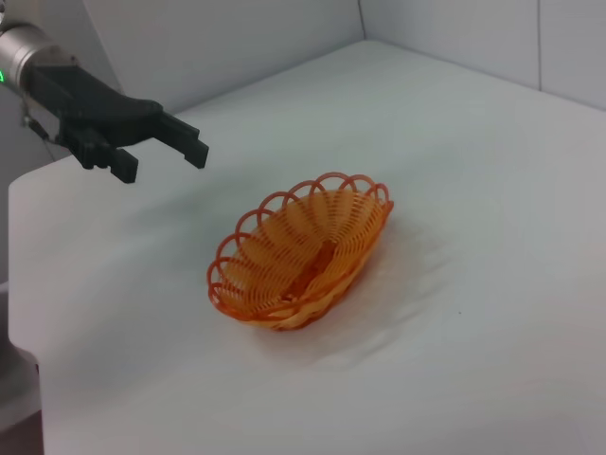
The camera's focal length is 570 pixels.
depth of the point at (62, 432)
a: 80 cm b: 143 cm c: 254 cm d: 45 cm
d
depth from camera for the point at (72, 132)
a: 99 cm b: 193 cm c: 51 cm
c
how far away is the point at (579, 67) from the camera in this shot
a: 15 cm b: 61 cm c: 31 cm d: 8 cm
b
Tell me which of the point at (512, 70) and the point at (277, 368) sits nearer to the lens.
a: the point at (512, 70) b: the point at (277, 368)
b
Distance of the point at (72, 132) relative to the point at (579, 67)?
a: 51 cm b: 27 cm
a
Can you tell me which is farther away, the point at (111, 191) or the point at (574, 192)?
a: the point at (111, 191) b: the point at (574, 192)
a
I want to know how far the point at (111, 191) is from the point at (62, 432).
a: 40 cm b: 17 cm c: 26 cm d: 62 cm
a
